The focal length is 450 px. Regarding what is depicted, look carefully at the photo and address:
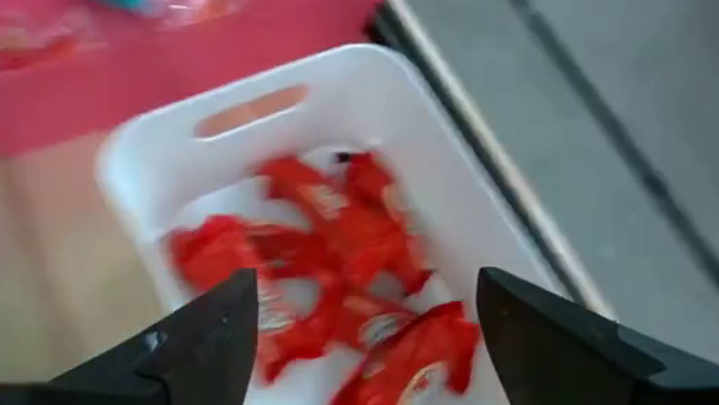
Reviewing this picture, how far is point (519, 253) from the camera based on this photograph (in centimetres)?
19.0

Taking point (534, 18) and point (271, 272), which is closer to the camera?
point (271, 272)

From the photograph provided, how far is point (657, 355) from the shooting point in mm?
66

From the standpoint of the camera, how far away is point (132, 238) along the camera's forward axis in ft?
0.77

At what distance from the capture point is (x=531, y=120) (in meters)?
1.51

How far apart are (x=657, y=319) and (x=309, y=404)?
1444 mm

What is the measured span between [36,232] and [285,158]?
5.36 inches

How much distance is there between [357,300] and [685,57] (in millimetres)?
2074

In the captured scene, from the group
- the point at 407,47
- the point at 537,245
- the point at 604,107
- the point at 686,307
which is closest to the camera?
the point at 537,245

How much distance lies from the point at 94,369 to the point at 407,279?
183 mm

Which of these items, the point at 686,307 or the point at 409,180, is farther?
the point at 686,307

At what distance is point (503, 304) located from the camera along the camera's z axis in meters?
0.09

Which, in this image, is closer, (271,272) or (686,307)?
(271,272)

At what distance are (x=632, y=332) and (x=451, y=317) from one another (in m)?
0.14

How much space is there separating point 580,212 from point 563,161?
0.18 m

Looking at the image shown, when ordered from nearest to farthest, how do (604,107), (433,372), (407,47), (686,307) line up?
(433,372) < (407,47) < (686,307) < (604,107)

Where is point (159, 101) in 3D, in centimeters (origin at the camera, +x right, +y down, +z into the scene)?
(-11.5, -5.8, 25.4)

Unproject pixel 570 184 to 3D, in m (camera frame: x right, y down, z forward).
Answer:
(0.662, -0.056, 1.447)

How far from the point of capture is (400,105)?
0.22m

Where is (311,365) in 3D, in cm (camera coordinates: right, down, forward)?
(-2.4, 8.1, 22.1)

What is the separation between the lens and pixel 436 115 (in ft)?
0.67

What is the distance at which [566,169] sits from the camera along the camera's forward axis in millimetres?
1468

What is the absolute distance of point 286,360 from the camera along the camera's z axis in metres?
0.21
